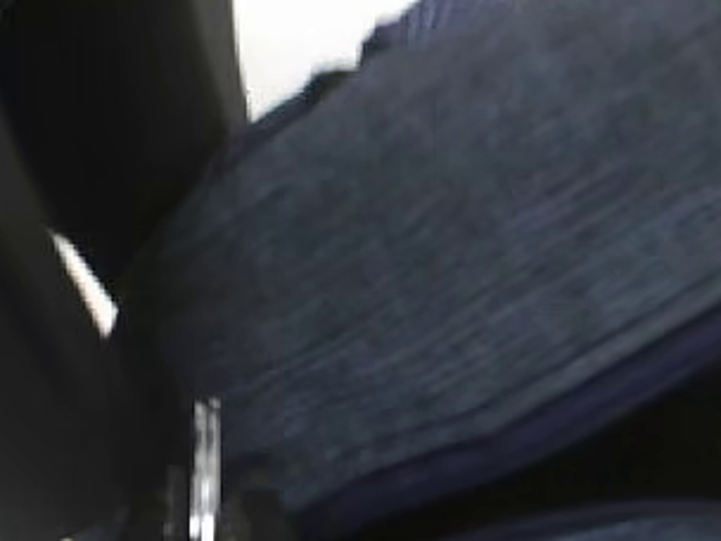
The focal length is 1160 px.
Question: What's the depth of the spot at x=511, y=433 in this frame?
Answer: 14.9 centimetres

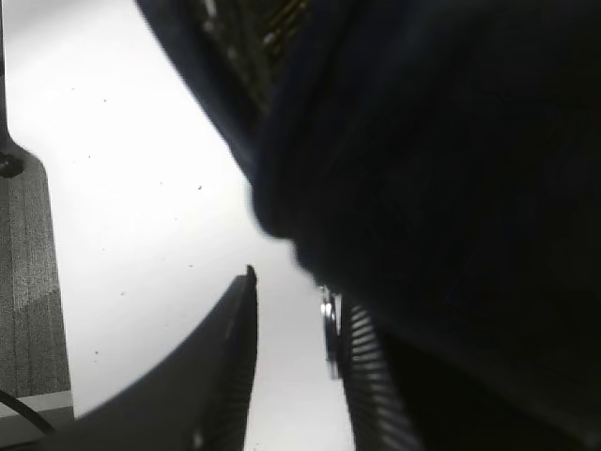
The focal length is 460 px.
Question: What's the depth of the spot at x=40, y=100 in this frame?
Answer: 33.1 centimetres

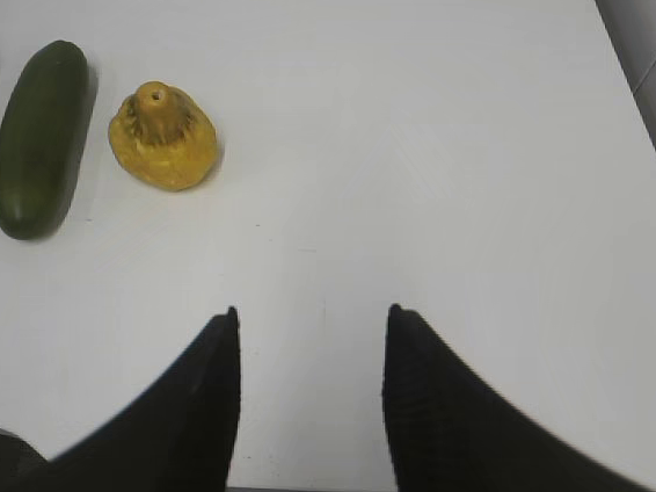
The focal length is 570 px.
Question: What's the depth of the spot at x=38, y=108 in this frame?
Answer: 39.9 centimetres

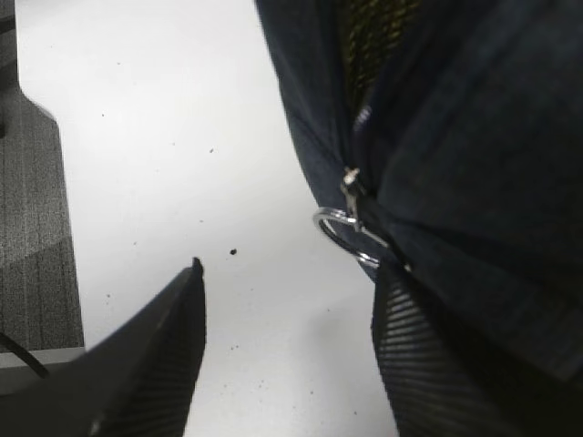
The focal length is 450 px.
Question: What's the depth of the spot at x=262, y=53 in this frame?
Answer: 28.8 centimetres

